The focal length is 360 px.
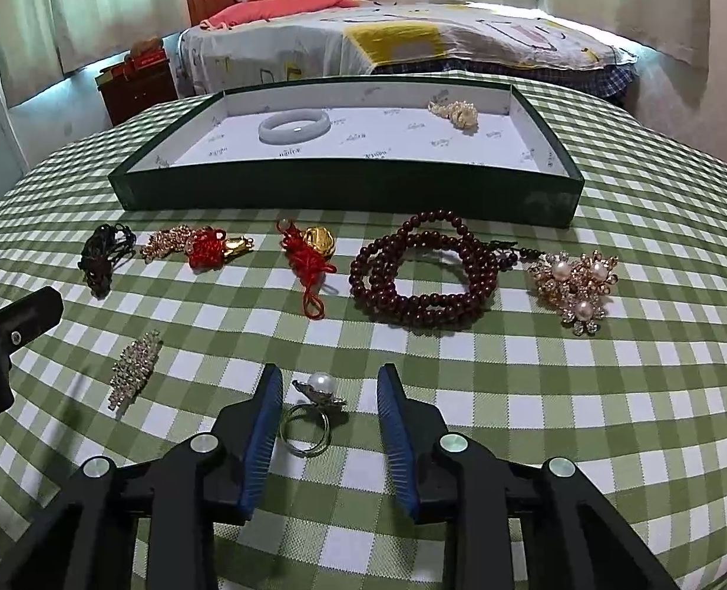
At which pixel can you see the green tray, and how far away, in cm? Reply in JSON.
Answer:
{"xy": [343, 194], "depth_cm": 20.9}

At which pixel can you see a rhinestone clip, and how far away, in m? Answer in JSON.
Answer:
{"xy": [135, 368], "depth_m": 0.136}

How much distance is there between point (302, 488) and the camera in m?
0.110

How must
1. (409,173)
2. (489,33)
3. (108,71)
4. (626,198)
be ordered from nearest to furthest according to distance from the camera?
(409,173) → (626,198) → (489,33) → (108,71)

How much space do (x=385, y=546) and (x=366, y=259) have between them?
0.127m

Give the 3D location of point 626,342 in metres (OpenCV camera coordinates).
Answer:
(0.127, 0.023, 0.140)

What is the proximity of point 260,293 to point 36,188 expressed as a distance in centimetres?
46.0

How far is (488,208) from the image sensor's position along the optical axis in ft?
0.652

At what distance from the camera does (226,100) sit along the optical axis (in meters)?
0.363

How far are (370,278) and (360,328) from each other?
25mm

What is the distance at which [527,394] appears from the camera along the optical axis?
130mm

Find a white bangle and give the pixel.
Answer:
[294,128]

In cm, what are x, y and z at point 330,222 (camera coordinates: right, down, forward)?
(-1.9, -4.3, 21.2)

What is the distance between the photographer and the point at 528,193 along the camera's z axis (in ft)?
0.606

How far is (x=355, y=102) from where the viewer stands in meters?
0.351

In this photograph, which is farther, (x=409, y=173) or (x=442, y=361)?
(x=409, y=173)

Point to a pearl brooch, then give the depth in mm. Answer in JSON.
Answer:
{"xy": [575, 282], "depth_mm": 148}

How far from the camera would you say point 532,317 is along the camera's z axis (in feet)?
0.509

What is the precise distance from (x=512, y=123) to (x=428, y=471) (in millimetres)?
345

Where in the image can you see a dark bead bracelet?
(419, 274)

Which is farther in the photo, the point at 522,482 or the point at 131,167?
the point at 131,167

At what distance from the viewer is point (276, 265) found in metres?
0.187
